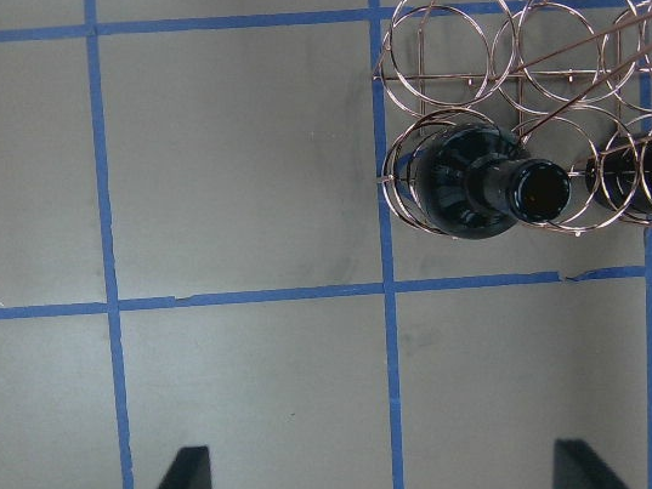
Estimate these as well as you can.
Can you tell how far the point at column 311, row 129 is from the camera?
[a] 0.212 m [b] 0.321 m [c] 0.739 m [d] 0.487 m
d
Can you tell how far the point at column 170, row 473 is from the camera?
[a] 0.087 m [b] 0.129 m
b
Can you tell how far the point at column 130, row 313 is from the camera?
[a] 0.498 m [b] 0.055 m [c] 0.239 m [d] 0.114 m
a
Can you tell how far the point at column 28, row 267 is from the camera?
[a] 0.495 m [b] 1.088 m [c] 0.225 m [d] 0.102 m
a
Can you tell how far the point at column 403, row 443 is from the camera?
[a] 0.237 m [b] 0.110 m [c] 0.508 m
c
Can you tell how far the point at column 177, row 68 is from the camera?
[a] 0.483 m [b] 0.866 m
a
